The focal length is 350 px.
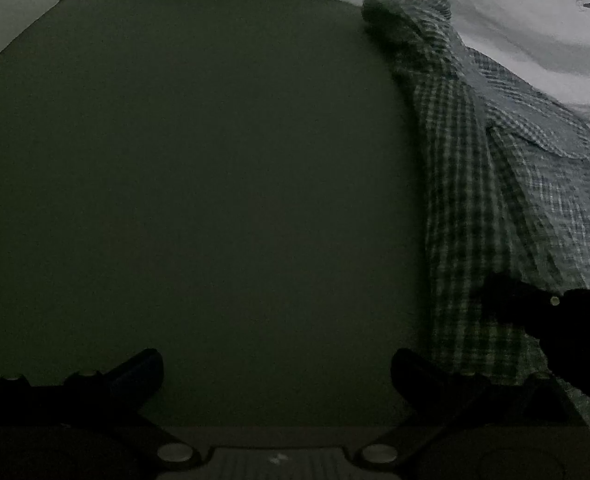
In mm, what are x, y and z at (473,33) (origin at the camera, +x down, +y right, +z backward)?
(-427, 371, -556)

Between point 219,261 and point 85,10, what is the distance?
0.445 meters

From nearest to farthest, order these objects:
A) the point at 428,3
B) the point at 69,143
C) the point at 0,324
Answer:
the point at 0,324 → the point at 69,143 → the point at 428,3

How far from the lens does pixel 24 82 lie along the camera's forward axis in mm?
245

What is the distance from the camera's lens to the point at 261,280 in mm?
199

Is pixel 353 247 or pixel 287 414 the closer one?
pixel 287 414

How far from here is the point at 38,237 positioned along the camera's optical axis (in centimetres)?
17.4

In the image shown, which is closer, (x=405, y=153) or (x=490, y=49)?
(x=405, y=153)

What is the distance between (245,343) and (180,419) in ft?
0.173

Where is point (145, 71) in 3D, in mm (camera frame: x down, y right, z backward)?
(-163, -139, -283)

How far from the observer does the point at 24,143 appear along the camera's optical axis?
0.207 m

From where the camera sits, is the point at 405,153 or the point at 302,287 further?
the point at 405,153

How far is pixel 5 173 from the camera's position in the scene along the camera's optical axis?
18.9 cm

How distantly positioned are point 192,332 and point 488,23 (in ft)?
2.511

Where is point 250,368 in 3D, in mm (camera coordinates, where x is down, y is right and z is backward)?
(66, -22, -169)

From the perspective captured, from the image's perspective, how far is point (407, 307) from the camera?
21.3cm

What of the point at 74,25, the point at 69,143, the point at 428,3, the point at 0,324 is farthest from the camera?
the point at 428,3

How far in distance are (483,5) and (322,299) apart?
27.15 inches

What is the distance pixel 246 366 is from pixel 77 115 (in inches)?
9.38

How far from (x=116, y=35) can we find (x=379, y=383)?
0.426 m

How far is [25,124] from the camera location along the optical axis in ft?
0.713

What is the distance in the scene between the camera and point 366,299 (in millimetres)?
209

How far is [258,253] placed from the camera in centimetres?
20.9
